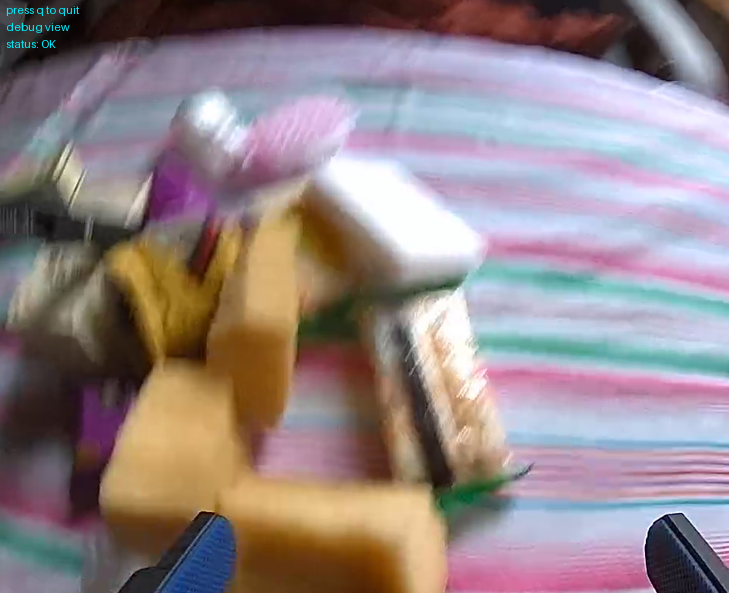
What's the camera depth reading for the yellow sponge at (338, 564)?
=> Somewhere near 5 in.
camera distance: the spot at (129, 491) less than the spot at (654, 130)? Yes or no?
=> Yes.
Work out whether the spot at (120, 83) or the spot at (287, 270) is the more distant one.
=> The spot at (120, 83) lies farther out.
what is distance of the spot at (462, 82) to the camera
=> About 15 in from the camera.
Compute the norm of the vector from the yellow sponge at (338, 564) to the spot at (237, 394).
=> ~3 in
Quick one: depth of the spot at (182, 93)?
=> Close to 16 in.
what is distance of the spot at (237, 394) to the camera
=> About 7 in from the camera.
